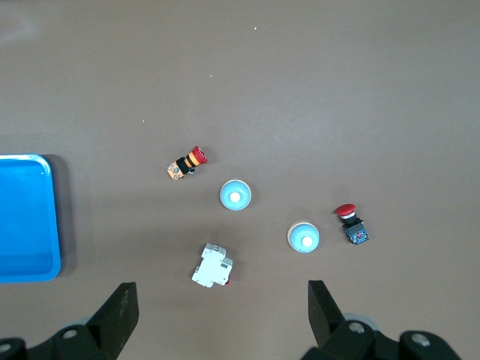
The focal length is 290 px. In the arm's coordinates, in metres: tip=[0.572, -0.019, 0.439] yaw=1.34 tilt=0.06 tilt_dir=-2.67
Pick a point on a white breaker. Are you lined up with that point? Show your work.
White breaker: at (214, 269)
Spot straight below the gripper: (242, 196)
Offset right in the picture ≈ -0.059 m
Offset up in the picture ≈ -0.147 m
Picture right, in the arm's axes = (cos(yaw), sin(yaw)) = (cos(1.34), sin(1.34)) = (0.229, 0.973)
Picture up, in the arm's axes = (-sin(yaw), cos(yaw)) = (-0.973, 0.229)
Move = offset right × picture right + offset up × picture up = -0.059 × (0.229, 0.973) + (-0.147) × (-0.973, 0.229) = (0.130, -0.091) m
Target = tip + move = (0.572, -0.019) + (0.130, -0.091) = (0.702, -0.110) m
Length of the move = √(0.130² + (-0.091)²) = 0.159 m
Lined up (within 0.02 m)? 0.159 ≥ 0.02, so no
